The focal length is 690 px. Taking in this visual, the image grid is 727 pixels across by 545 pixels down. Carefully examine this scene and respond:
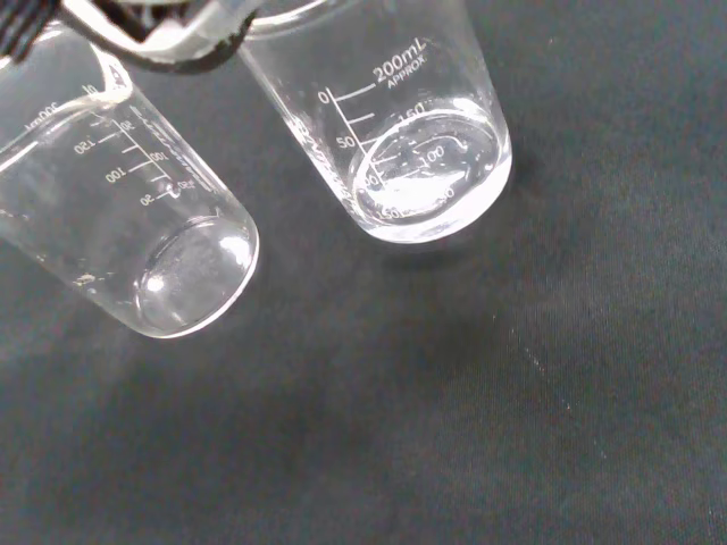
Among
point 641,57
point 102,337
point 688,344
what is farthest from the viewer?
point 102,337

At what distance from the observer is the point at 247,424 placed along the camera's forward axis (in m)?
0.22

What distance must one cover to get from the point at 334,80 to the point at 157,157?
7.1cm

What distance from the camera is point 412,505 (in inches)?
7.26

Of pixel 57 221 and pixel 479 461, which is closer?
pixel 479 461

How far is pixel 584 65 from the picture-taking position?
250 millimetres

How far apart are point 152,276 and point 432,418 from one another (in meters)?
0.11

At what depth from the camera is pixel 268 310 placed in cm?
24.6

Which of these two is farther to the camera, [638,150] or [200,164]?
[200,164]

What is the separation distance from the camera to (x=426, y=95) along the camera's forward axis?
190mm

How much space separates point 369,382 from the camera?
0.21 meters

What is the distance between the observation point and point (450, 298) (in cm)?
21.7

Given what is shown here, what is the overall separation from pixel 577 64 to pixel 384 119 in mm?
100

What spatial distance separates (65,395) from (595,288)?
0.639 ft

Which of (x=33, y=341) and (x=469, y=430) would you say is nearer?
(x=469, y=430)

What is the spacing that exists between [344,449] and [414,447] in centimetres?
2.2

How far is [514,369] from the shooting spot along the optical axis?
19.4 centimetres

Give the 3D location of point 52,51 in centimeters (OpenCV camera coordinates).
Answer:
(-10.2, -7.3, 22.9)

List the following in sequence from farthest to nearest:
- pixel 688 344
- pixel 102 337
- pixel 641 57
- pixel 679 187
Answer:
pixel 102 337
pixel 641 57
pixel 679 187
pixel 688 344

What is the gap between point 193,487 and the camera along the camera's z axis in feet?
0.71

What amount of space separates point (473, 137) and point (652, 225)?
58mm

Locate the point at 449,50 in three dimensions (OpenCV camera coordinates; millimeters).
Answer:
(22, -60, 186)

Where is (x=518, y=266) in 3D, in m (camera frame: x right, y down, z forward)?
(0.047, -0.002, 0.213)
